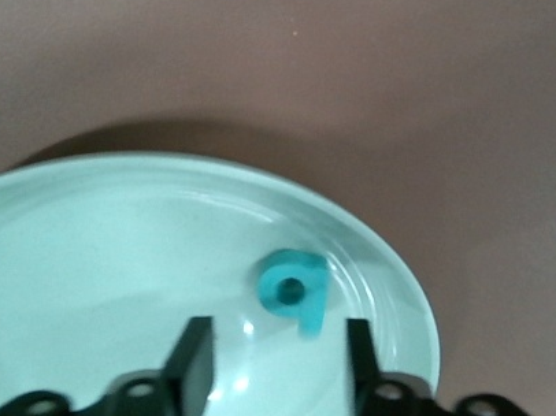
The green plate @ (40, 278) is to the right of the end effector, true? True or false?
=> false
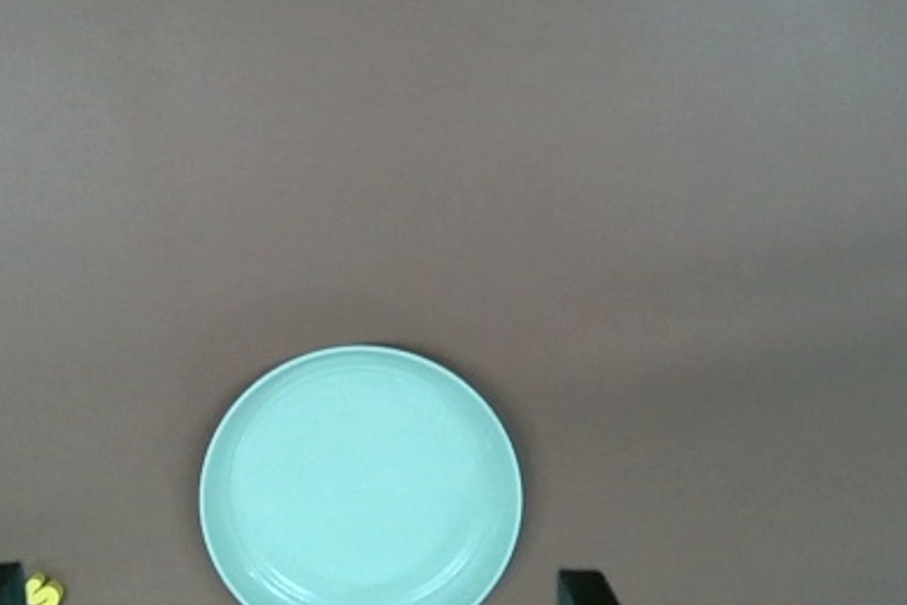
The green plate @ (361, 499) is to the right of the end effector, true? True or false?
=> true
